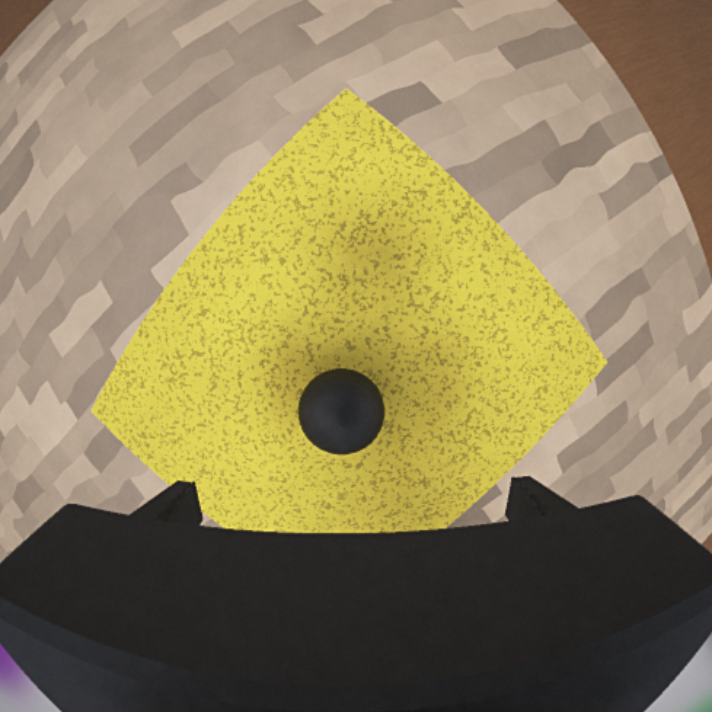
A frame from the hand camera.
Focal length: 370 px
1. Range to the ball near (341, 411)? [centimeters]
21 centimeters
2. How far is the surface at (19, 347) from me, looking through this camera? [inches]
10 inches
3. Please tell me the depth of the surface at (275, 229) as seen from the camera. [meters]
0.24 meters
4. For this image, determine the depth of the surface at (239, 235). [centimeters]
24 centimeters
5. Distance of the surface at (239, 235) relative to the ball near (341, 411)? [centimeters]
14 centimeters
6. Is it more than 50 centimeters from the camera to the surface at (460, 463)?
no
